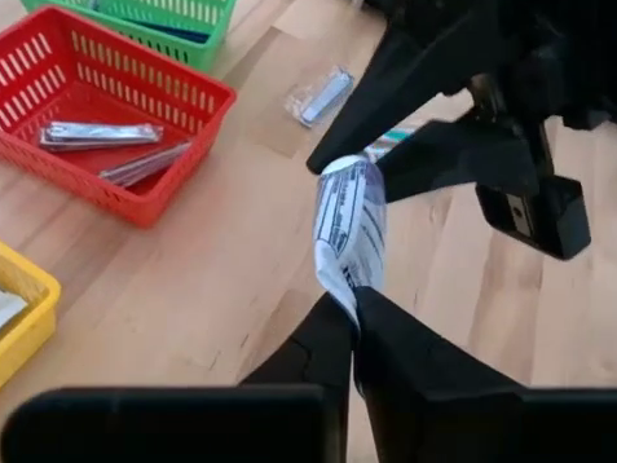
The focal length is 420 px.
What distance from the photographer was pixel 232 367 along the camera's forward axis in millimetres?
255

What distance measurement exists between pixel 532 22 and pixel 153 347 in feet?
0.815

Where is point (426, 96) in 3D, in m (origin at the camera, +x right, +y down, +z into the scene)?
(0.043, -0.049, 0.151)

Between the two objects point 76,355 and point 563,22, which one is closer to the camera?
point 563,22

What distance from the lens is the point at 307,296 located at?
0.290 metres

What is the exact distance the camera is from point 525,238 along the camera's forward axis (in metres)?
0.212

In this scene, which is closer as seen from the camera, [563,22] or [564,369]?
[563,22]

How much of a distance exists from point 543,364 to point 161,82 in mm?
349

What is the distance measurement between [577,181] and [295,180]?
0.204m

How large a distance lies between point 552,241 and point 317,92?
0.260 m

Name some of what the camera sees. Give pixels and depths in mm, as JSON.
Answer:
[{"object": "toothpaste tube", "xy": [348, 238], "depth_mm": 115}]

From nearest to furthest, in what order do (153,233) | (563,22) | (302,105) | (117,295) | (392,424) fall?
(392,424)
(563,22)
(117,295)
(153,233)
(302,105)

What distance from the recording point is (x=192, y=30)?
1.295 feet

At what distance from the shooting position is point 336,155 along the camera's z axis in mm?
154

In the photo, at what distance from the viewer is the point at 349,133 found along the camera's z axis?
152 millimetres

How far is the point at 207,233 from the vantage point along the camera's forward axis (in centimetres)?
29.8

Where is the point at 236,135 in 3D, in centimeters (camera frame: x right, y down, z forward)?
(-6.0, -8.0, 34.9)

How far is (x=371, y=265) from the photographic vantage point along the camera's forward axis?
12.2 cm
